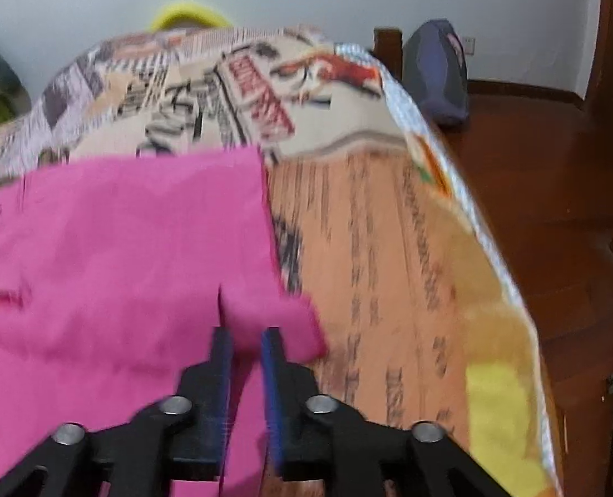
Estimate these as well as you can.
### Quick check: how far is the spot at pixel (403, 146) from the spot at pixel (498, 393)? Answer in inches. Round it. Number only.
10

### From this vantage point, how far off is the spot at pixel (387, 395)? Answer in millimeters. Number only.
169

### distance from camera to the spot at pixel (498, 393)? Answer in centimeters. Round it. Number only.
18

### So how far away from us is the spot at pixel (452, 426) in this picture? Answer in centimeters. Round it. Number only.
16

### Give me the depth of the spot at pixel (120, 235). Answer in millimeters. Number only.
223

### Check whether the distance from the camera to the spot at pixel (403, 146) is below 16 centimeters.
no

